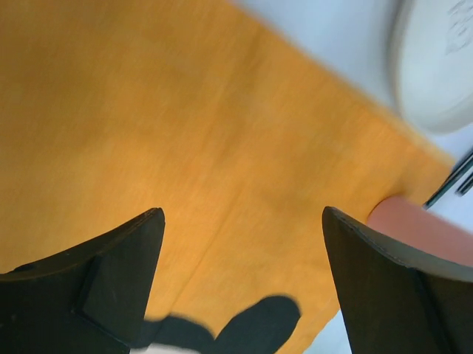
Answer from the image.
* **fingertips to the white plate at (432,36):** 9 in
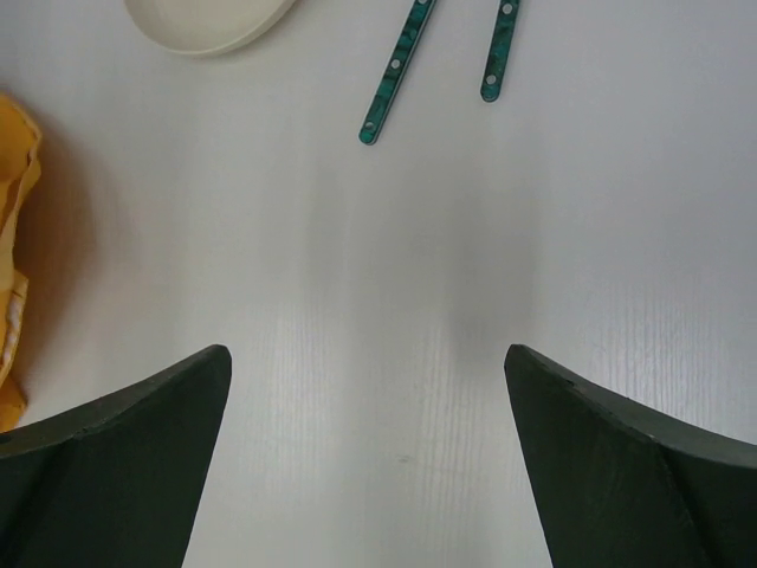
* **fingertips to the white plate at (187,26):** 15 in
